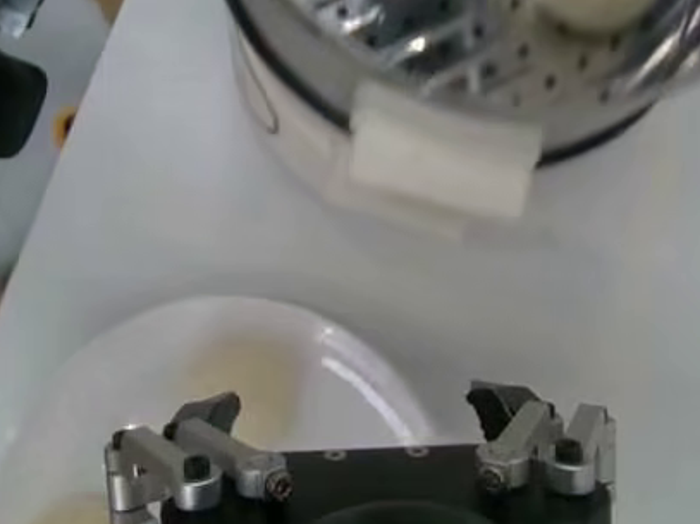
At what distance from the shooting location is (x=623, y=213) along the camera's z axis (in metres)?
0.489

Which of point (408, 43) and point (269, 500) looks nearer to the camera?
point (269, 500)

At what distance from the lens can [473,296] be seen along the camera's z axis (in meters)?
0.455

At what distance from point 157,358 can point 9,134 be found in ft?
2.310

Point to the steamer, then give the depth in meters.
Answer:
(288,60), 0.290 meters

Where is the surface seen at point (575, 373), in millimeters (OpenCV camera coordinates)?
(179, 89, 457)

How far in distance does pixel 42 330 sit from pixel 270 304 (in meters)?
0.164

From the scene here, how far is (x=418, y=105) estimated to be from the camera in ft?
0.824

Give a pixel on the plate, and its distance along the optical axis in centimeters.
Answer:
(141, 346), 38.5 centimeters

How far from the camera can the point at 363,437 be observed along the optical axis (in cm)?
41.0

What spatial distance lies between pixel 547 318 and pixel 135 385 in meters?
0.320

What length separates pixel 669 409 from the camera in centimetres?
46.3

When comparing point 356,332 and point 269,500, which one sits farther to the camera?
point 356,332

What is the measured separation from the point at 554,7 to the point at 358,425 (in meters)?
0.297

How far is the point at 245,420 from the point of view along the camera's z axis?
0.400m

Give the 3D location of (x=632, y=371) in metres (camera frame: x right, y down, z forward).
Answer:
(0.228, 0.089, 0.464)

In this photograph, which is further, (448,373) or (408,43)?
(448,373)

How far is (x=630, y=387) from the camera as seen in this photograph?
0.462 m

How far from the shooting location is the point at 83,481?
373 millimetres
